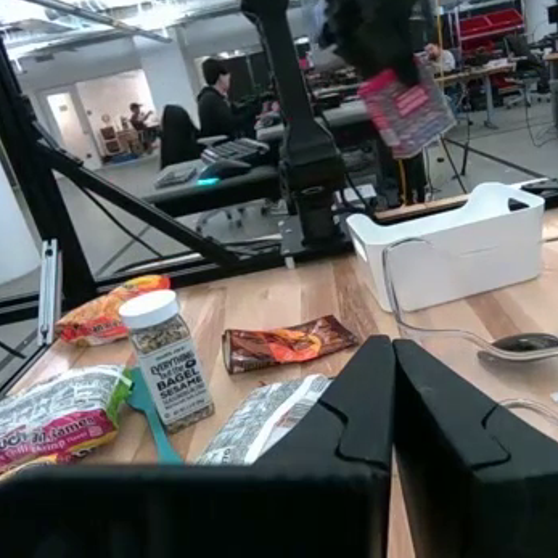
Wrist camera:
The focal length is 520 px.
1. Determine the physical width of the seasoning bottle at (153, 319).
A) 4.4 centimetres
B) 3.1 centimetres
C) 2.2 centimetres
A) 4.4 centimetres
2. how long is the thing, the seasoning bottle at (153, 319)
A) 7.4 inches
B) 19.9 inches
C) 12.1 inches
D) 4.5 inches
D) 4.5 inches
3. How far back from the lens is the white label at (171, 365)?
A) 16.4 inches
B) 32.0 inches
A) 16.4 inches
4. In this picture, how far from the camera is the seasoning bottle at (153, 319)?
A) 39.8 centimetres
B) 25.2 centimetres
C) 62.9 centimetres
A) 39.8 centimetres
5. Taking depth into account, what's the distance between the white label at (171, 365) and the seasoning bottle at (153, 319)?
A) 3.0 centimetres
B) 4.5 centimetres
B) 4.5 centimetres
